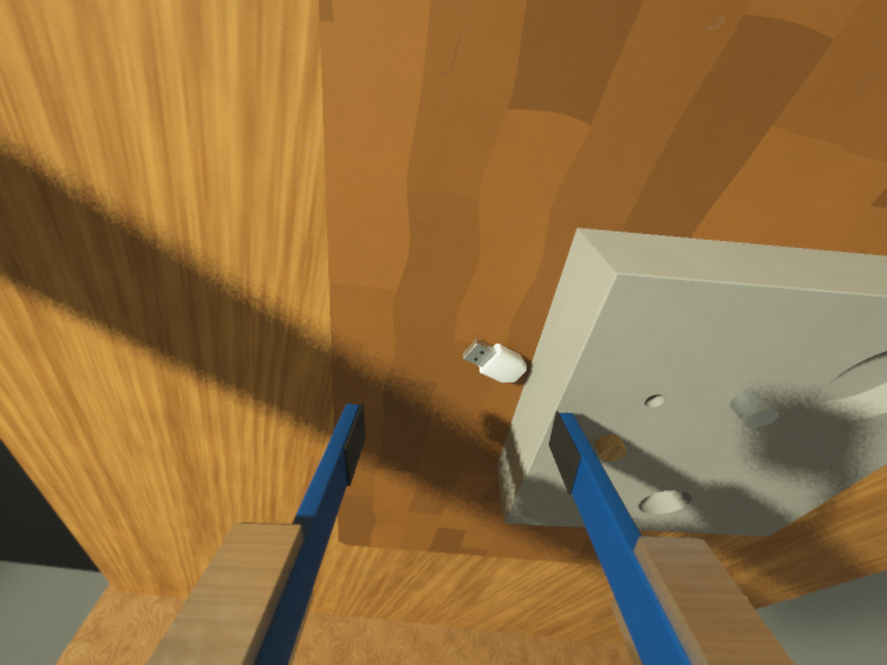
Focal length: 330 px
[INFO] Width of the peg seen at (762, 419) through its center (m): 0.012 m
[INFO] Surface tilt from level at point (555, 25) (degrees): 0°
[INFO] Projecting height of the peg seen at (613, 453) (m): 0.006 m
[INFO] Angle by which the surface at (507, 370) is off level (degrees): 3°
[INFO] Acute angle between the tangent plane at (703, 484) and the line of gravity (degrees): 90°
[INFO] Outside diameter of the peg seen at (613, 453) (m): 0.012 m
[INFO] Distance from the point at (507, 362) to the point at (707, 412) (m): 0.087 m
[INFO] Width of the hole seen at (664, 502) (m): 0.029 m
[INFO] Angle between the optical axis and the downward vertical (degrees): 37°
